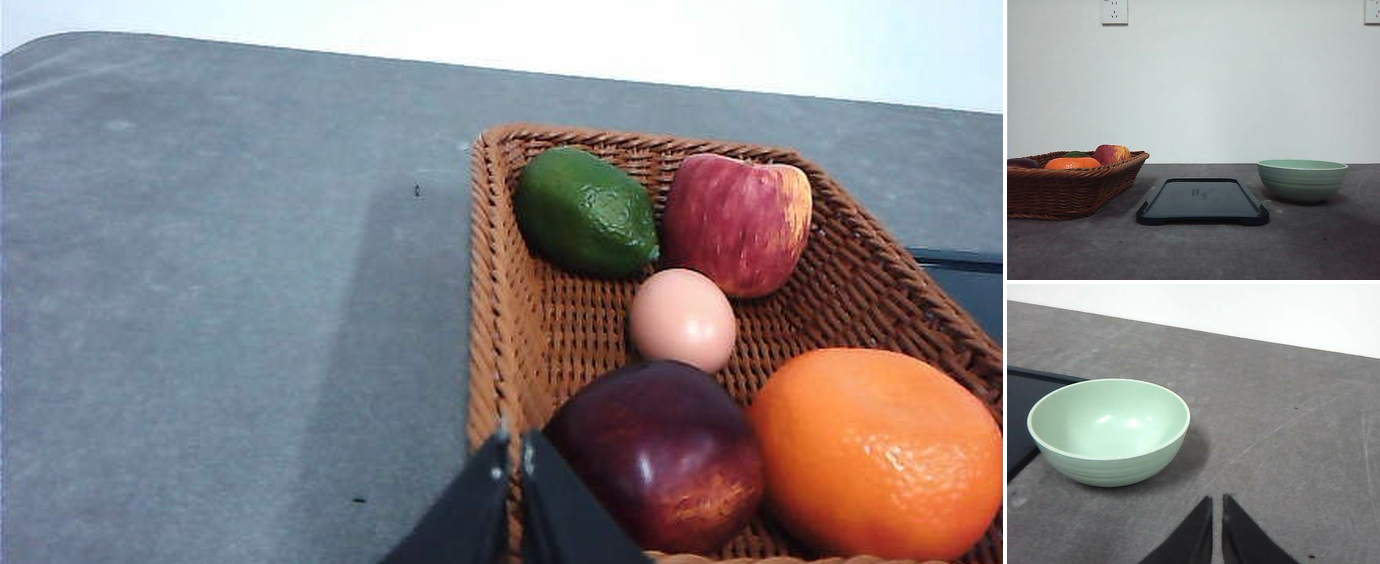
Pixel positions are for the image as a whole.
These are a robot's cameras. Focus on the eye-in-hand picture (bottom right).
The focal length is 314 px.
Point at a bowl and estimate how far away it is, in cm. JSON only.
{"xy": [1108, 431], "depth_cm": 34.8}
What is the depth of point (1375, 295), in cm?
62.6
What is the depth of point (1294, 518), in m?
0.280
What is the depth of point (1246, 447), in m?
0.361
